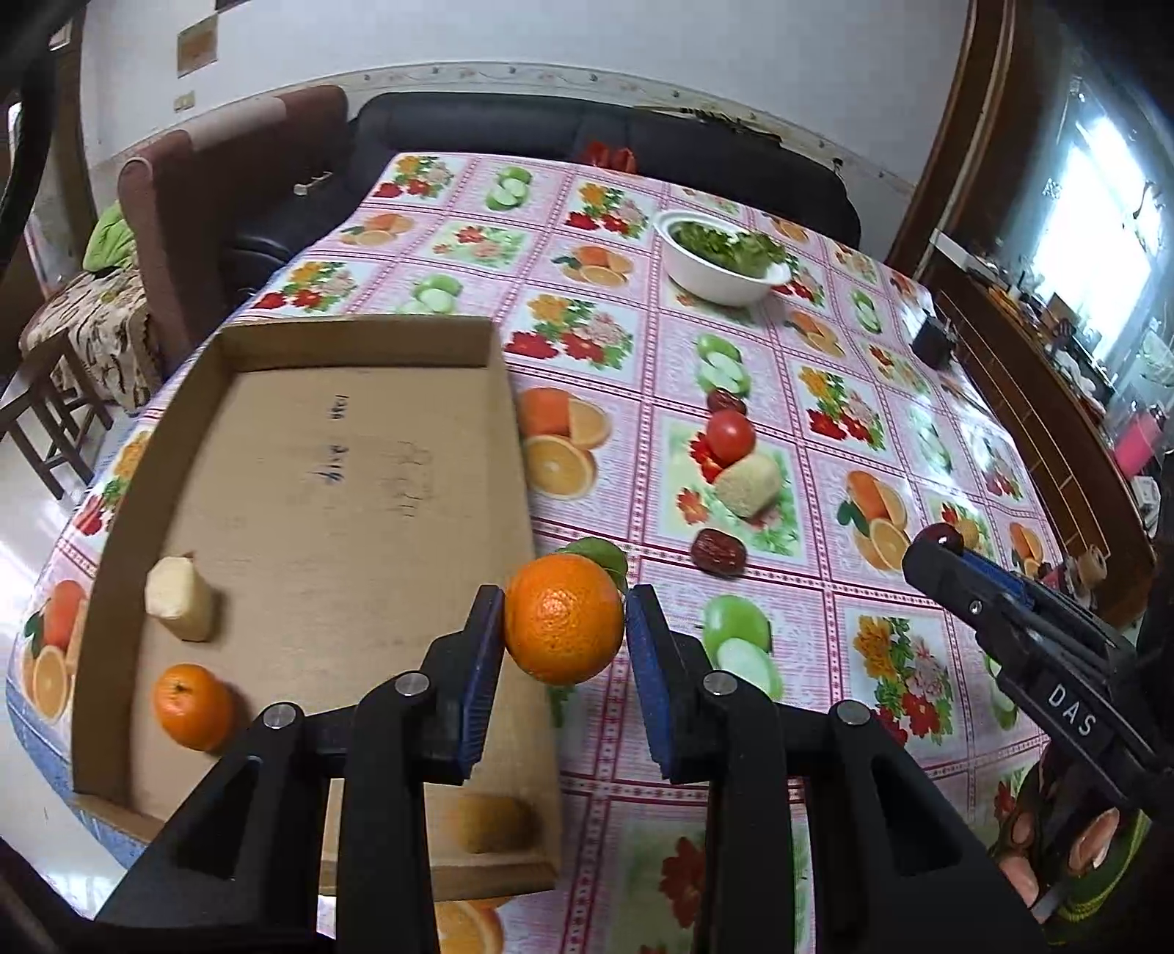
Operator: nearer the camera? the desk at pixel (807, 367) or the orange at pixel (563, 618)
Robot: Should be the orange.
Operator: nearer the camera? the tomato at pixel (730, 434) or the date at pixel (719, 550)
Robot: Should be the date.
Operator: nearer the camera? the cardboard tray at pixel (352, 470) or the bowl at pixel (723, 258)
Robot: Should be the cardboard tray.
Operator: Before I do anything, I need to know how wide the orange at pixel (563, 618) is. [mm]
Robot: 29mm
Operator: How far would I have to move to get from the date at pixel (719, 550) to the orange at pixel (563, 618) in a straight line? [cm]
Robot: About 14.2cm apart.
